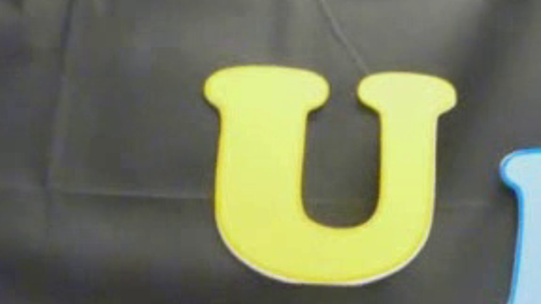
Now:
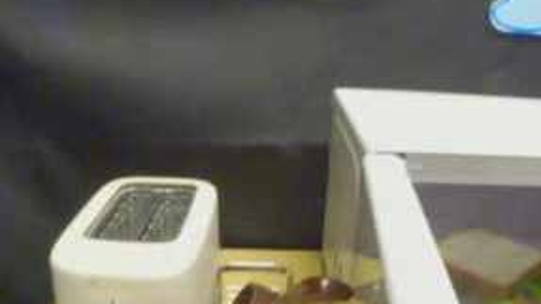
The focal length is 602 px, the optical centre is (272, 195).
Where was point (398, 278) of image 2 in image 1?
out of view
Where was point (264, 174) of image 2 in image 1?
out of view
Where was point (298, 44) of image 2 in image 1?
out of view
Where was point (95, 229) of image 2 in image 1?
out of view
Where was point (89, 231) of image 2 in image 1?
out of view
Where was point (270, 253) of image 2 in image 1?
out of view
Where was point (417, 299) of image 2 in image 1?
out of view
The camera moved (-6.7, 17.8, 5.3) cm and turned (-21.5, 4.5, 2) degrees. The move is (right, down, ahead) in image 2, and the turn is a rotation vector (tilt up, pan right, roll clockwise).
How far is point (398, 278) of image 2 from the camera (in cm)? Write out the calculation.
Match in image 1: out of view, so can't triangulate
Estimated depth ≈ 30.7 cm
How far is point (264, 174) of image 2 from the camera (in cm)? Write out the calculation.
Match in image 1: out of view, so can't triangulate
Estimated depth ≈ 81.8 cm
